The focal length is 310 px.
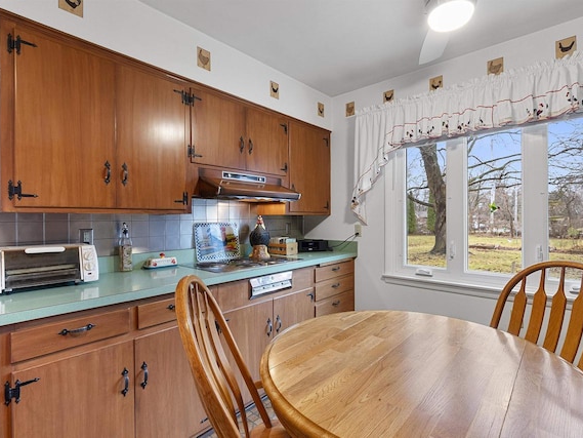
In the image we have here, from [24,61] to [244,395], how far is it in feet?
7.19

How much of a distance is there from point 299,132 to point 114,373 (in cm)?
230

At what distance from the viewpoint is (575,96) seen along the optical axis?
1.84m

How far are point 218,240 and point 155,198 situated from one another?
793 mm

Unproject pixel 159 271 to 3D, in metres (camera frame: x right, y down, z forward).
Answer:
(-0.86, 0.34, 2.05)

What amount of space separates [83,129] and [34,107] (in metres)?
0.20

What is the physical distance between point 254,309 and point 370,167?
163cm

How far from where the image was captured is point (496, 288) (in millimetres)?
2214

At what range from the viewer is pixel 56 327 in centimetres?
130

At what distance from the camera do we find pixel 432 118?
2451 mm

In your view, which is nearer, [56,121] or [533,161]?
[56,121]

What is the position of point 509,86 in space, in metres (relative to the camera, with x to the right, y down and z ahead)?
(1.53, -0.93, 2.10)

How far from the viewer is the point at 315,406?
0.77 metres

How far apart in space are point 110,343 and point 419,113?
2.62 metres

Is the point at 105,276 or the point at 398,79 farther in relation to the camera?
the point at 398,79

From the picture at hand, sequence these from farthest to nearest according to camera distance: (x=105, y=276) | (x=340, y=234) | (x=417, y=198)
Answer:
(x=340, y=234)
(x=417, y=198)
(x=105, y=276)

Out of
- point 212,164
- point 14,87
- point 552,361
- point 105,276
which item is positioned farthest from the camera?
point 212,164

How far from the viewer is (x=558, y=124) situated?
2042 mm

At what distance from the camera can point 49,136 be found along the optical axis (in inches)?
60.6

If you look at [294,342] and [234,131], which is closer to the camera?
[294,342]

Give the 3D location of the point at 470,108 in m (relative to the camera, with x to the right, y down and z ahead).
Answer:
(1.35, -0.83, 2.26)

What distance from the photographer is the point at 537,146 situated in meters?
2.10

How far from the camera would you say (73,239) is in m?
1.87
